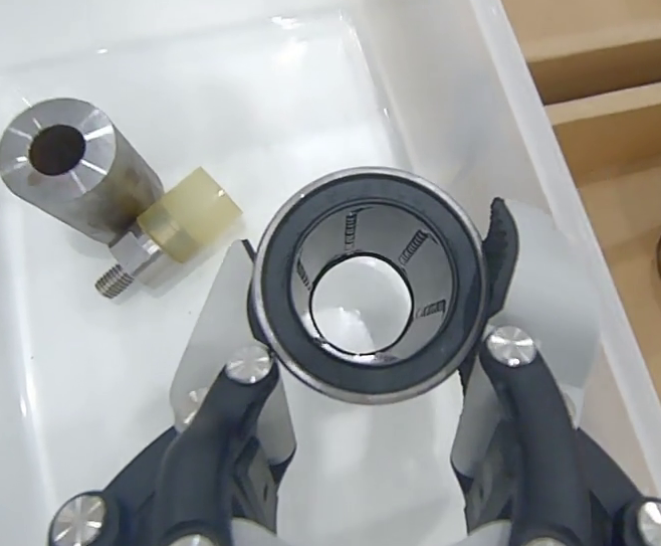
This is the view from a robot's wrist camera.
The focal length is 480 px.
Farther one, the spot at pixel (x=566, y=234) or the dark linear bearing @ (x=372, y=281)? the dark linear bearing @ (x=372, y=281)
I need the actual distance from the cream-coloured fitting @ (x=195, y=216) to the spot at pixel (x=17, y=38), not the on-screen one. In centimeters, please. 11.2 centimetres
Estimate depth: the cream-coloured fitting @ (x=195, y=216). In centimeters, please. 18.8 centimetres
What is the distance between the camera and the spot at pixel (x=454, y=95)? In centimeters, please. 15.0 centimetres
For this image, determine the depth of the spot at pixel (x=17, y=38). In centimeters, please. 20.7 centimetres
Tell me the distance from the viewpoint to the spot at pixel (x=432, y=488). In centimeters, please. 19.1 centimetres
Can you tell how far the spot at pixel (x=187, y=246) is from the camera? In centimeters, please. 19.2 centimetres
Where along the depth axis is the spot at pixel (x=505, y=377), counting from the camera? In centimeters, please. 8.1 centimetres
